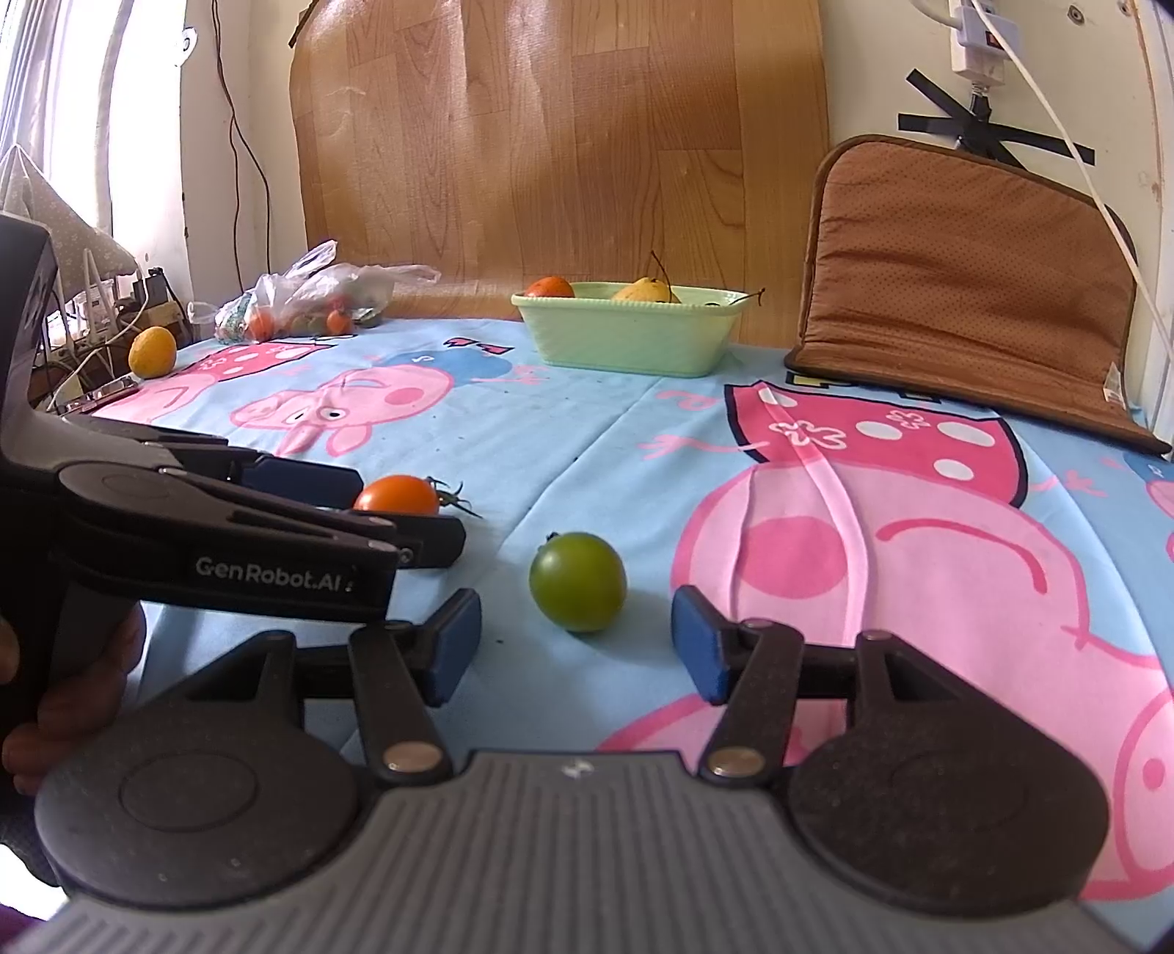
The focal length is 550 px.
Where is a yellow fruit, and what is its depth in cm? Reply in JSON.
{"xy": [153, 351], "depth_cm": 47.0}
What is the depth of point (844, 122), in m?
0.402
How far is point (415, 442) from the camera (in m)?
0.282
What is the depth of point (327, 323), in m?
0.589
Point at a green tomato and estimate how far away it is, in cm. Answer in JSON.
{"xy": [579, 581], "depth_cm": 15.0}
